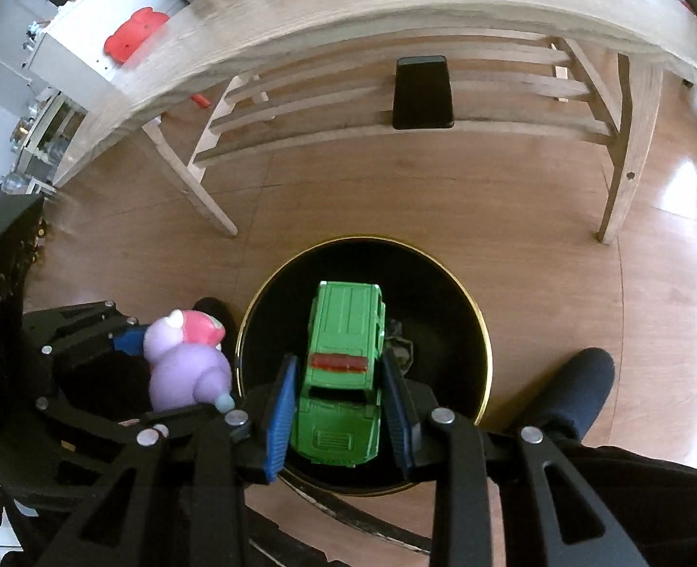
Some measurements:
Distance of the point at (215, 120) from the lens, in mm? Return JSON.
Answer:
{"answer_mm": 496}
Which is the more distant of the point at (330, 195) and the point at (428, 45)? Return JSON.
Answer:
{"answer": "point at (330, 195)"}
Tell me how far into the scene the point at (429, 151) sits, measured from the camera. (in mm) Return JSON.
Answer:
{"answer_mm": 571}
Depth reading at the point at (196, 284), in mm? Return JSON.
Answer:
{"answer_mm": 692}
